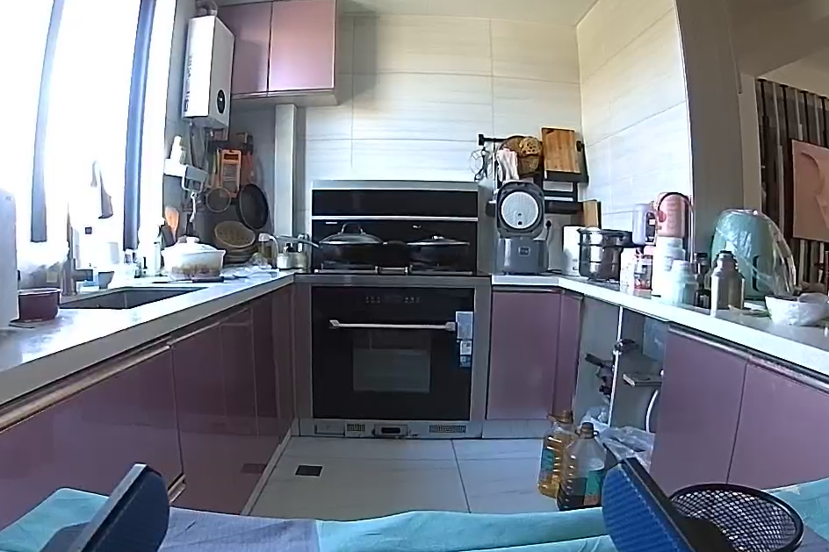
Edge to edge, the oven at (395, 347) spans 0.79 m.
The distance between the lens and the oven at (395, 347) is 2.29 m.
